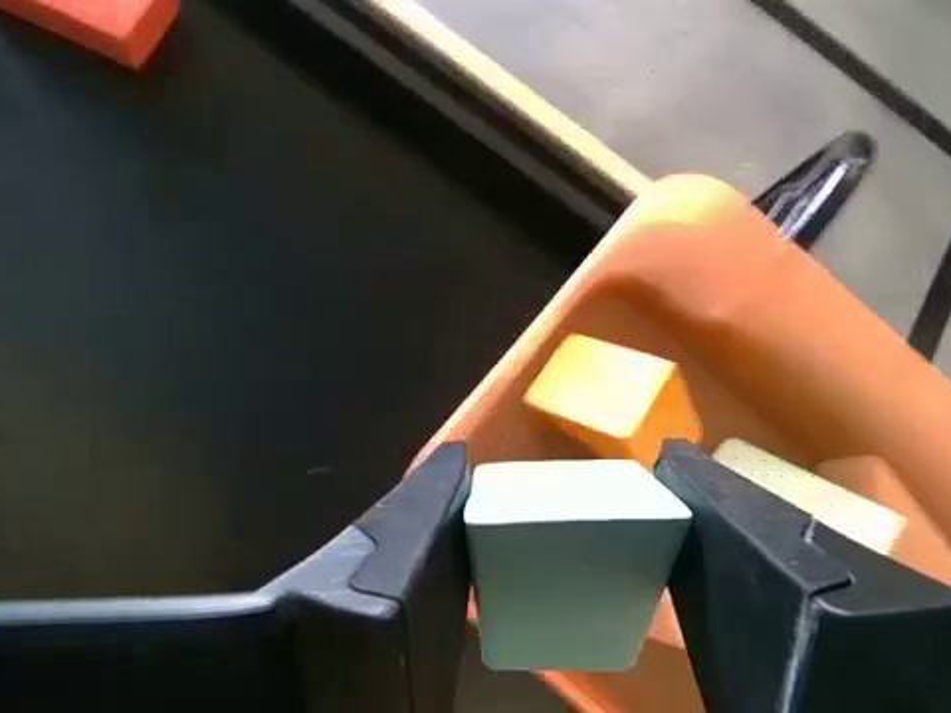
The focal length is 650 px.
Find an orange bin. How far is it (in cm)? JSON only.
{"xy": [716, 256], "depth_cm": 17.9}
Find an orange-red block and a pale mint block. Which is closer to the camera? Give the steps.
Orange-red block: at (115, 38), depth ≈ 20.1 cm
Pale mint block: at (579, 523), depth ≈ 8.4 cm
Depths: 8.4 < 20.1
Closer: pale mint block
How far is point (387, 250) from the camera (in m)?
0.22
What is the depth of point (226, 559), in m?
0.18
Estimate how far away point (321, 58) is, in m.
0.22
